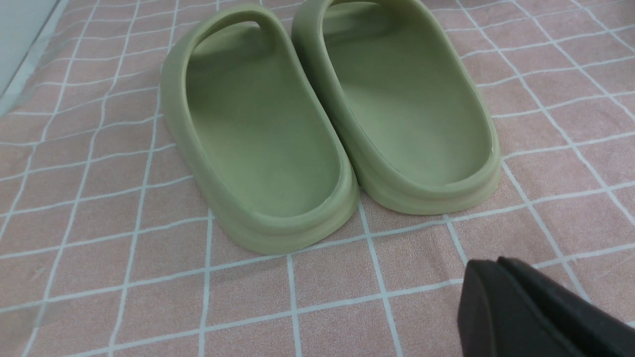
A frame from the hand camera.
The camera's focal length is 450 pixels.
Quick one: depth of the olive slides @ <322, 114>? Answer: 0.294 m
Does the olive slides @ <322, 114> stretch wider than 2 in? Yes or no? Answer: yes
